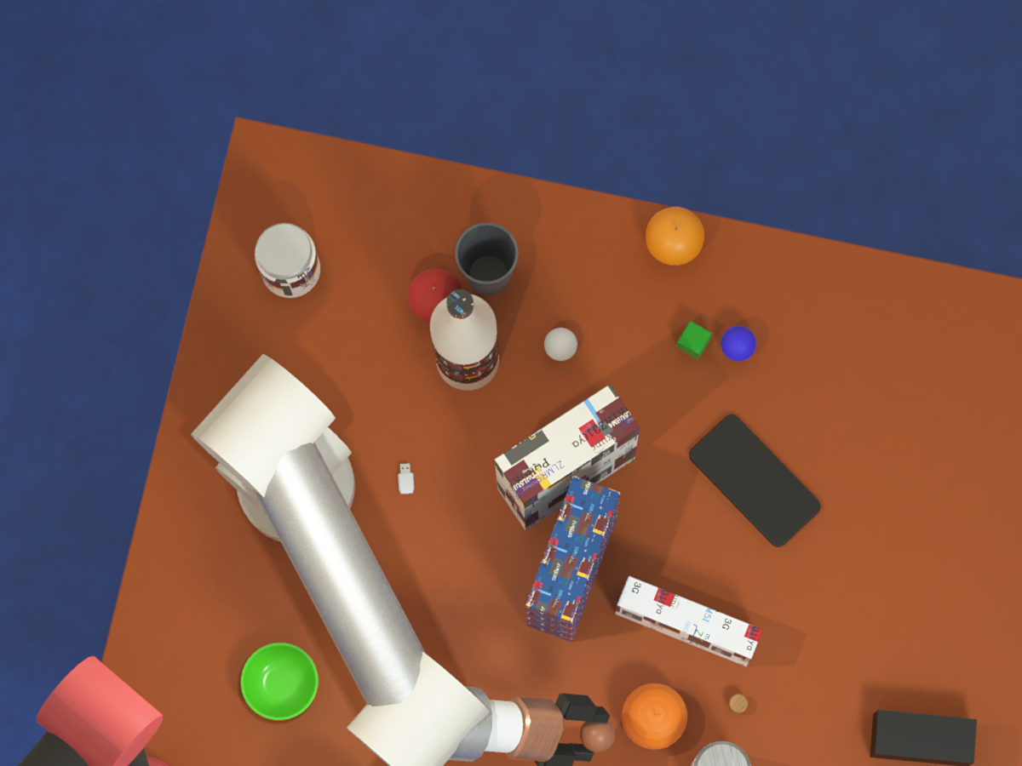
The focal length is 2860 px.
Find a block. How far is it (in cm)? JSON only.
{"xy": [923, 738], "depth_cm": 330.5}
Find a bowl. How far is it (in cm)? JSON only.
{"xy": [279, 681], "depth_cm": 338.1}
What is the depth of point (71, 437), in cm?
427.8
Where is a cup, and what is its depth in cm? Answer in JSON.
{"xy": [486, 257], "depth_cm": 348.2}
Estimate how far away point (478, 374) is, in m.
3.378
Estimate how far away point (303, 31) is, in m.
4.401
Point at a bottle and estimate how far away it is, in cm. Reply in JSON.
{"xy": [465, 340], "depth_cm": 324.4}
